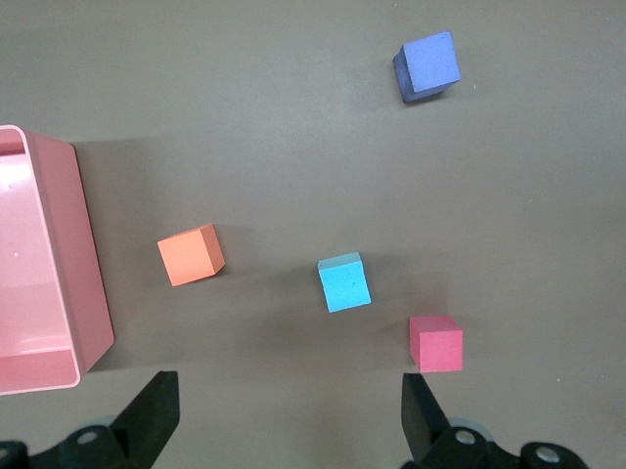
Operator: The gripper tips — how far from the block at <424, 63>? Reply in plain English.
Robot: Something like 42.3cm.
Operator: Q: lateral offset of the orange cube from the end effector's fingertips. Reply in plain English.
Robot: Roughly 15.1cm to the left for the orange cube.
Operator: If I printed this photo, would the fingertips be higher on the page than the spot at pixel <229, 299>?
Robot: No.
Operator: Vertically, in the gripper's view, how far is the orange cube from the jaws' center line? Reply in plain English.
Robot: Shift 1.1cm up to line up.
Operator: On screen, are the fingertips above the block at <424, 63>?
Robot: No.
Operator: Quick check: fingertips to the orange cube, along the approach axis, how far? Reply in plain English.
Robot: Close to 32.8cm.
